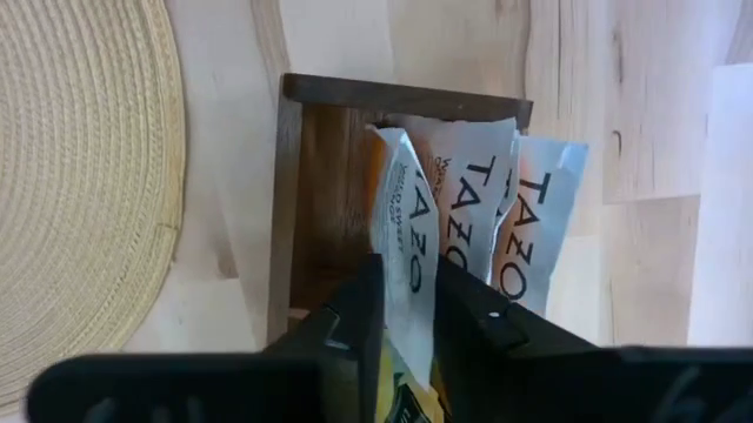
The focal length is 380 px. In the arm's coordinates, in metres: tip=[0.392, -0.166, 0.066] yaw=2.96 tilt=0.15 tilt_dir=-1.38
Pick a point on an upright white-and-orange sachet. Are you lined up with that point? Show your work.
Upright white-and-orange sachet: pixel (405, 264)
Going straight down, the gripper lands at: (410, 273)
Gap right in the picture: about -0.002 m
Gap up in the picture: about 0.004 m
Picture right, in the arm's axes = (cos(yaw), sin(yaw)) = (cos(2.96), sin(2.96)) = (-0.984, 0.181)
Picture up, in the arm's axes = (-sin(yaw), cos(yaw)) = (-0.181, -0.984)
Move = gap right * picture right + gap up * picture up = -0.002 * (-0.984, 0.181) + 0.004 * (-0.181, -0.984) = (0.001, -0.004) m
Goal = tip + move = (0.392, -0.166) + (0.001, -0.004) = (0.393, -0.170) m
Distance to move = sqrt(0.001^2 + (-0.004)^2) = 0.004 m
Lined up (within 0.02 m)? 0.004 < 0.02, so yes
